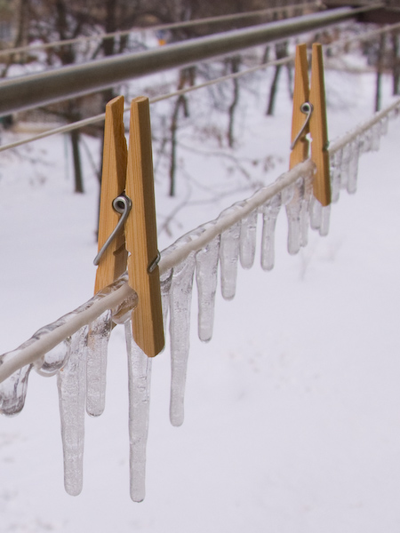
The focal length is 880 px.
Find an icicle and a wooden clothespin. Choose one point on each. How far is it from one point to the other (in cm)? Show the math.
Icicle: at (138, 413), depth ≈ 30.1 cm
Wooden clothespin: at (132, 218), depth ≈ 27.7 cm
Gap in the image plane ≈ 6.5 cm
Depth gap = 30.1 - 27.7 = 2.4 cm
Total distance = √(gap in the image plane² + depth gap²) = √(6.5² + 2.4²) = 6.9 cm
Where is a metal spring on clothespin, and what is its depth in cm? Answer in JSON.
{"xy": [124, 211], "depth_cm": 27.5}
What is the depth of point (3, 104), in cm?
32.9
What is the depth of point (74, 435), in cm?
27.4
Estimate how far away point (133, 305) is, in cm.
28.1
